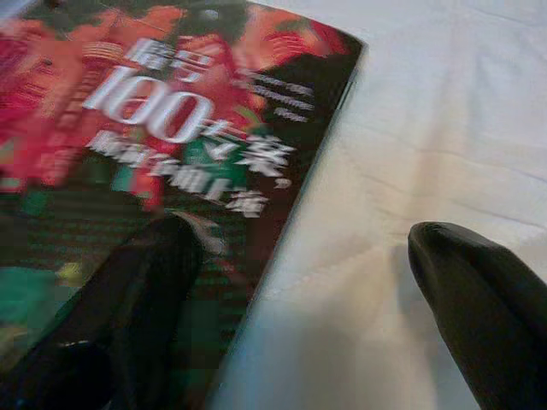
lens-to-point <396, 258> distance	4.4 inches
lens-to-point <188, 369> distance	3.4 inches
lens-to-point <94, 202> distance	4.1 inches
